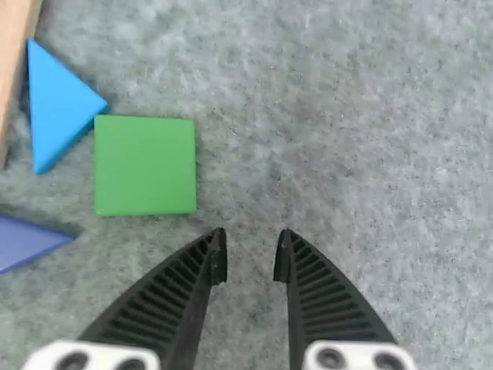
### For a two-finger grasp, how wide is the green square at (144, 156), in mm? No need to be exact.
35

